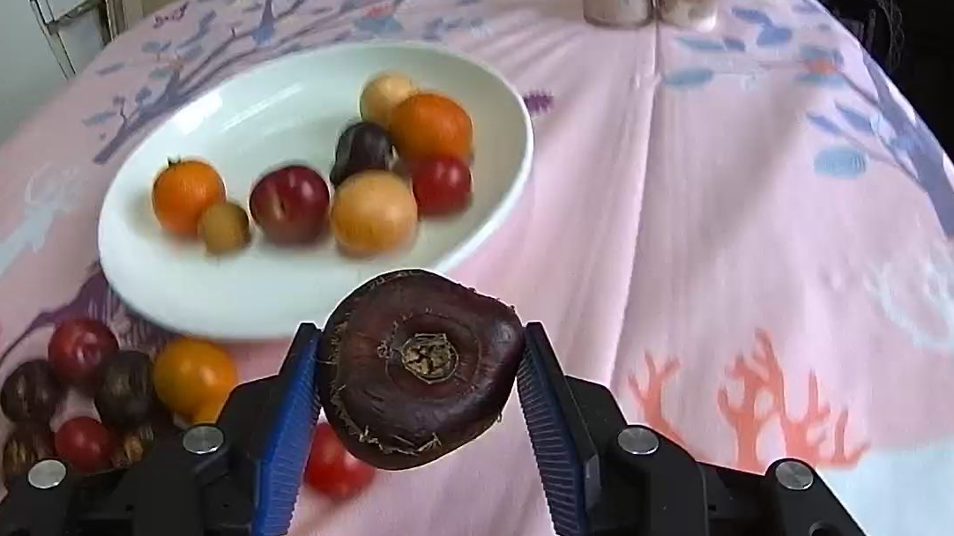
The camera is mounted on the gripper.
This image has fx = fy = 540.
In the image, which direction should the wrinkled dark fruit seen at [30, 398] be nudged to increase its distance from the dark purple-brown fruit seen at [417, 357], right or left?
Left
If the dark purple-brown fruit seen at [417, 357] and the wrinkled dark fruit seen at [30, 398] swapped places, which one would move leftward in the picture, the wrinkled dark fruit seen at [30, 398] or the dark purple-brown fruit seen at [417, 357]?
The dark purple-brown fruit
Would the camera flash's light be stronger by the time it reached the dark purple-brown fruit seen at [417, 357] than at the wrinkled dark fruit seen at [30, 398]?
Yes
